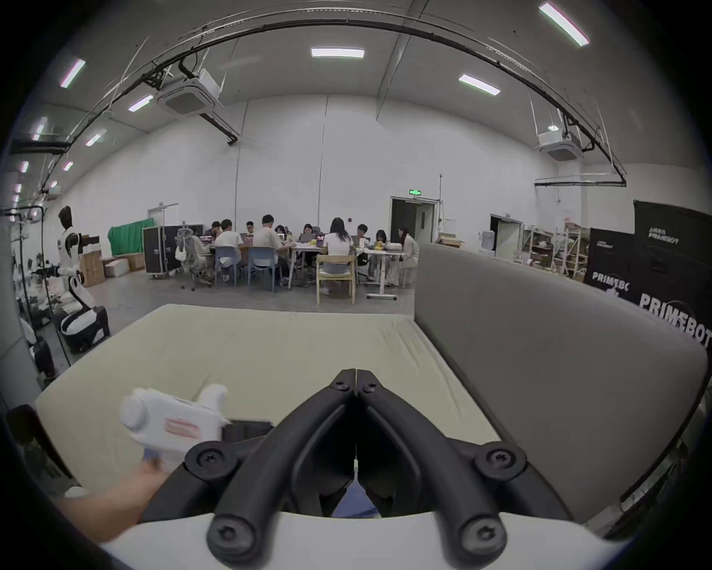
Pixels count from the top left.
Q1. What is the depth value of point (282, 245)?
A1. 319.2 cm

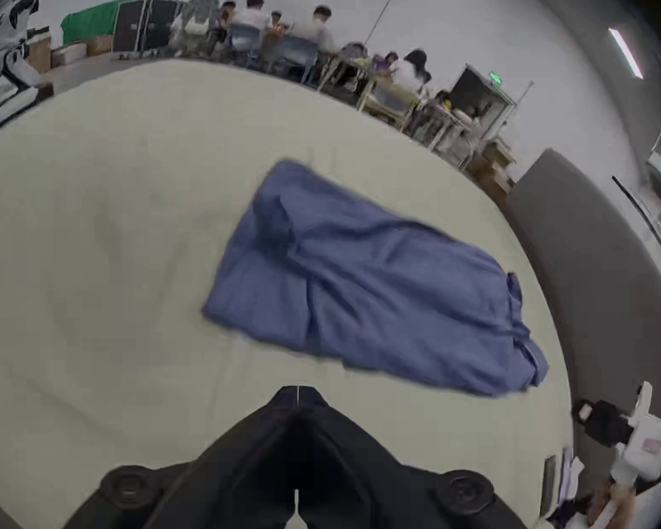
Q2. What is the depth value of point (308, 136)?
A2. 51.8 cm

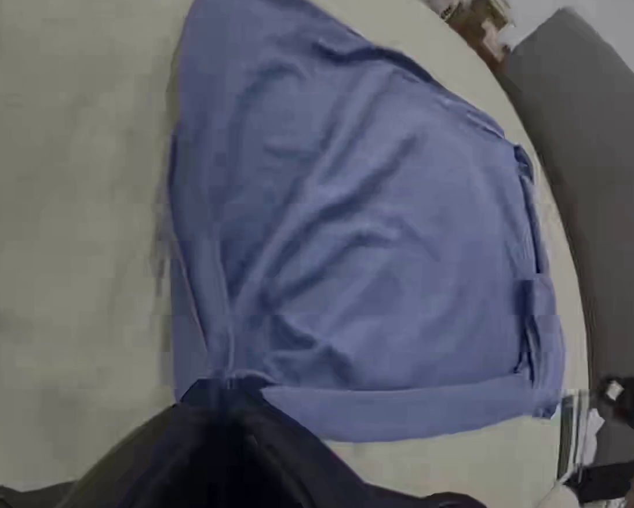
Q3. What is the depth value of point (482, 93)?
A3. 74.2 cm

